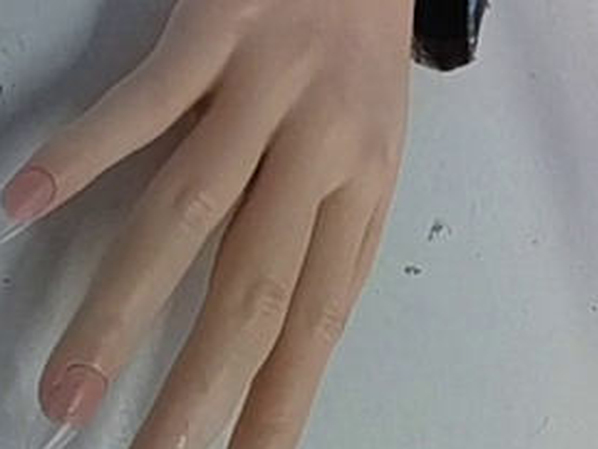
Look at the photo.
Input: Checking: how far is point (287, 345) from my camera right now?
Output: About 15.7 centimeters.
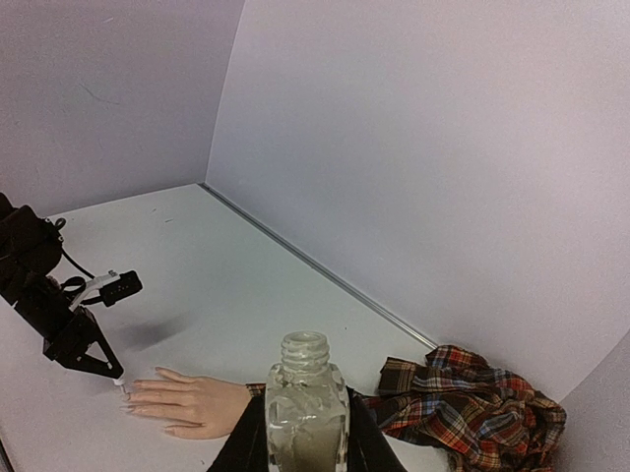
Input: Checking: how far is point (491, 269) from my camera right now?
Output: About 58.8 centimeters.
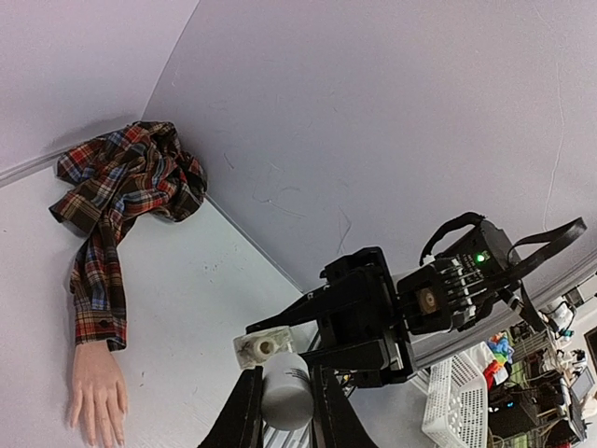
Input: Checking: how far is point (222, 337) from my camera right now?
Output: About 59.4 centimeters.
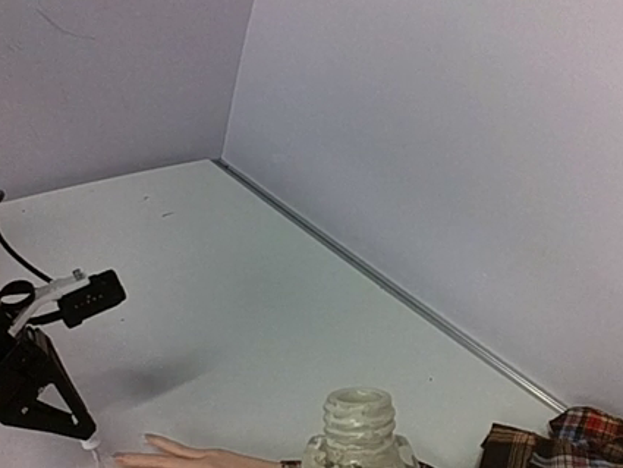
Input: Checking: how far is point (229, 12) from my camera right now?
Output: About 89.7 centimeters.
